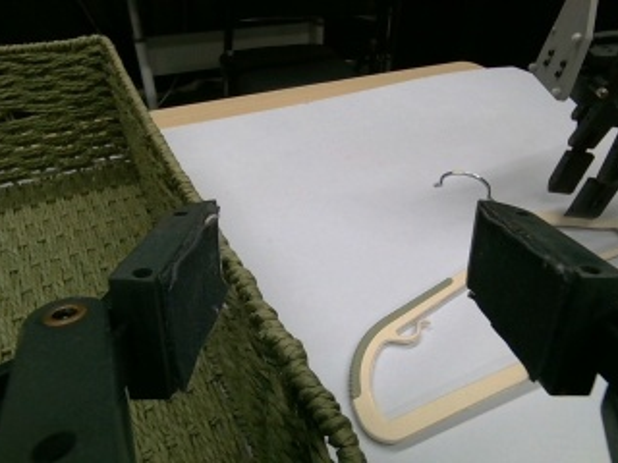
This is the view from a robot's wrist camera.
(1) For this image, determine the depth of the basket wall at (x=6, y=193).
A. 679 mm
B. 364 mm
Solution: B. 364 mm
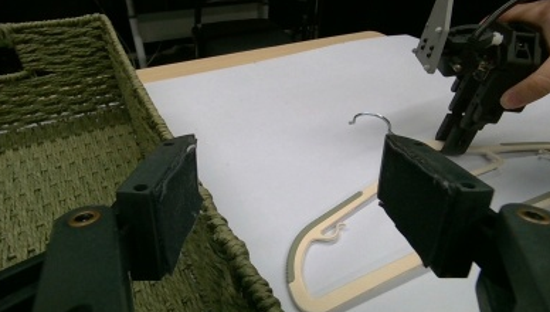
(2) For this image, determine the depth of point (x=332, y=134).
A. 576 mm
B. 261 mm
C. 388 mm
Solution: C. 388 mm
